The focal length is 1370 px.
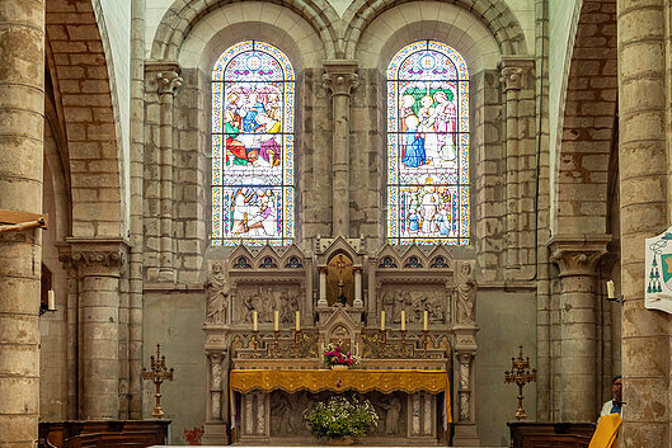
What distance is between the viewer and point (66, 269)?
20558mm

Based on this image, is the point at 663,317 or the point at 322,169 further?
the point at 322,169

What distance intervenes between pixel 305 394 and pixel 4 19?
809cm

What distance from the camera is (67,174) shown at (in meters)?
21.3

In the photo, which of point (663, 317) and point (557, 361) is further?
point (557, 361)

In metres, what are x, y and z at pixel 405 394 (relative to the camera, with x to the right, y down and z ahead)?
(0.96, 2.34, 18.84)

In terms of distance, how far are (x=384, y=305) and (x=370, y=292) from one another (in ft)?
1.20

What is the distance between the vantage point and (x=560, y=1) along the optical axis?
784 inches

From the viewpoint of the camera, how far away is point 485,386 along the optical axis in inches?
822

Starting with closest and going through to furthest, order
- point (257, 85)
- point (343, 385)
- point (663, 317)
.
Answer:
1. point (663, 317)
2. point (343, 385)
3. point (257, 85)

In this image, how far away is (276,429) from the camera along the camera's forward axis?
18.9 metres

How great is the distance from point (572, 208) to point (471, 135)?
2.72 metres

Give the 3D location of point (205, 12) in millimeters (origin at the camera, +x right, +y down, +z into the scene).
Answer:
(-2078, -3371, 21663)

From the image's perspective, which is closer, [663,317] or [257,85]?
[663,317]

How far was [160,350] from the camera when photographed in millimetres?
20750

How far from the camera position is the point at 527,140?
69.2ft

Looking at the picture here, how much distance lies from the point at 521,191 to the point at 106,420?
7102 mm

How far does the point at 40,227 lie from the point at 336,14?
33.3 ft

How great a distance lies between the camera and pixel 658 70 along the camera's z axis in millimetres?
12344

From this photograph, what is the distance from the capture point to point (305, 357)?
19.4 meters

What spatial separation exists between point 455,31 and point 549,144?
8.35 feet

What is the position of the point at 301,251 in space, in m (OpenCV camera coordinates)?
(-0.50, 0.41, 20.14)

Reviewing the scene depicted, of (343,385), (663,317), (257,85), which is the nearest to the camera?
(663,317)
